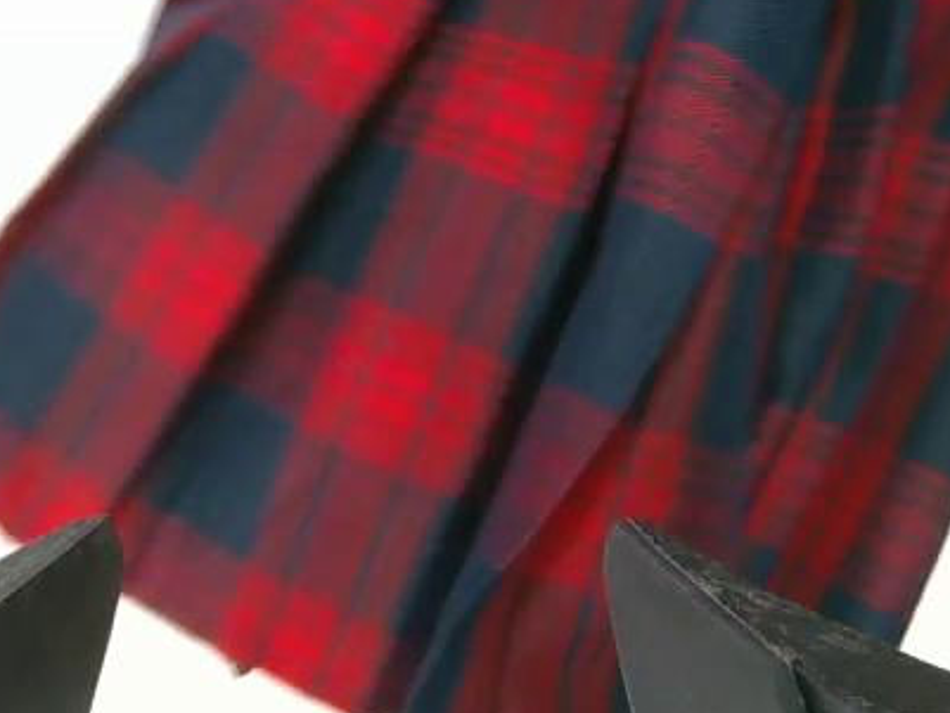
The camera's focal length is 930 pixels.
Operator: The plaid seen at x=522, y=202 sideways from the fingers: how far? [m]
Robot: Right: 0.039 metres.
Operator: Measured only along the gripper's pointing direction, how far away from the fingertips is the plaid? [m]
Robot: 0.115 metres.
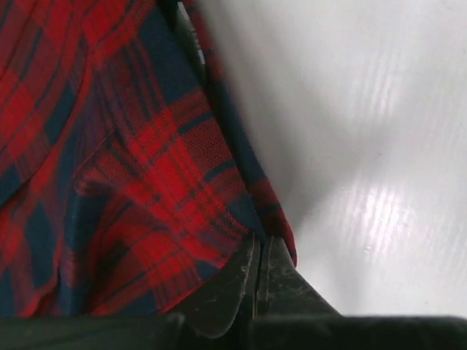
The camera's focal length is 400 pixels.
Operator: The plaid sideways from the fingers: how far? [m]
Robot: Left: 0.092 metres.
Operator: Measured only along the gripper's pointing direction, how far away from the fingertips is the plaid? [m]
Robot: 0.059 metres.
